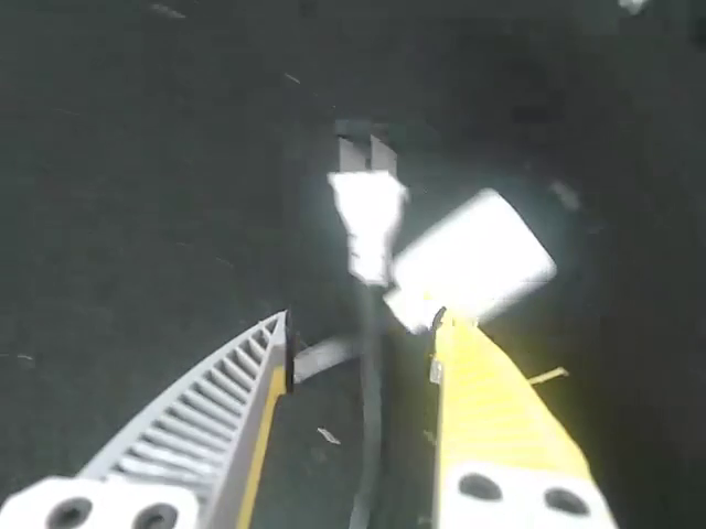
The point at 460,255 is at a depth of 20.0 centimeters.
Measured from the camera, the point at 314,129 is 22.5 centimeters away.
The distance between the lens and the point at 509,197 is 21.0 centimeters.
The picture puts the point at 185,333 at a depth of 20.7 centimeters.
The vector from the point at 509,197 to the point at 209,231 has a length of 12.8 centimeters.
